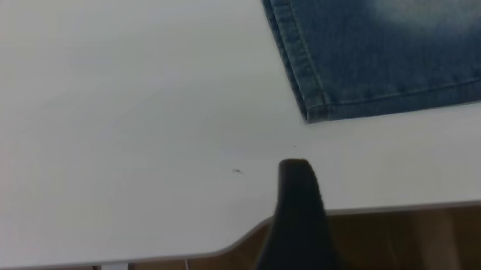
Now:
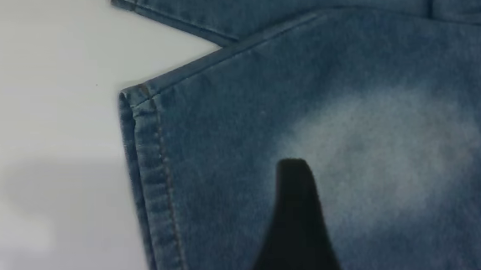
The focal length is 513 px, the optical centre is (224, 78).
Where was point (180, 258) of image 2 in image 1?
[304, 50]
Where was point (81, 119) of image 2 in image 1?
out of view
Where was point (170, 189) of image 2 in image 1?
[293, 9]
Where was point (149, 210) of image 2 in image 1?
[279, 21]
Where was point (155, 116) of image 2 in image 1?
out of view
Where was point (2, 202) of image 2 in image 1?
[190, 26]
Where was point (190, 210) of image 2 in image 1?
[307, 24]
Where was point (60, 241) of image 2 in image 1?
[225, 46]
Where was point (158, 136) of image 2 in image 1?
out of view
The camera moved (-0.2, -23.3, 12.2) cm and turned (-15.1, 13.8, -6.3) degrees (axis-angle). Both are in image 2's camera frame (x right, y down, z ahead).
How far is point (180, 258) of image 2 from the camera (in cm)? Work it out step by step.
Same point in image 1: (304, 50)
Lens distortion: small
Without the rotation = (304, 50) rotated by (15.1, -13.8, 6.3) degrees = (191, -88)
Disparity in y = -88 - 258 = -346 px
Pixels from centre = -88 - 78 = -166 px
Depth = (focal length * move down - pixels from centre * move ahead) / disparity = (513 * (-23.3) - (-166) * 12.2) / (-346) = (-11952.9 - (-2025.2)) / (-346) = -9927.7 / (-346) = 28.7 cm
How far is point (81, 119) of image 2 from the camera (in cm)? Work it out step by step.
Same point in image 1: out of view, so can't triangulate
Depth ≈ 28.5 cm
